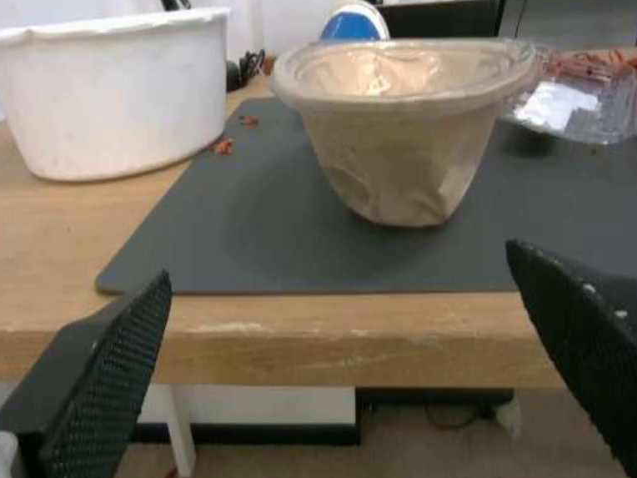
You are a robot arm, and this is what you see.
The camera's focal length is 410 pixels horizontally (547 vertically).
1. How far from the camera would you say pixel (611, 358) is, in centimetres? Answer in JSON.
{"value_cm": 8.1}
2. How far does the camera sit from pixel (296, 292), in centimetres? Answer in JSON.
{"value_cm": 19.4}
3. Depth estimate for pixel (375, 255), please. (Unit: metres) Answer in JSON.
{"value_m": 0.217}
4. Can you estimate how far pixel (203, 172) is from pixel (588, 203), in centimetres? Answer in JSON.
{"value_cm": 27.2}
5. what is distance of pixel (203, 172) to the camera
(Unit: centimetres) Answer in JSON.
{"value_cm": 33.4}
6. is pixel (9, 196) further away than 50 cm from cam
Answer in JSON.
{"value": false}
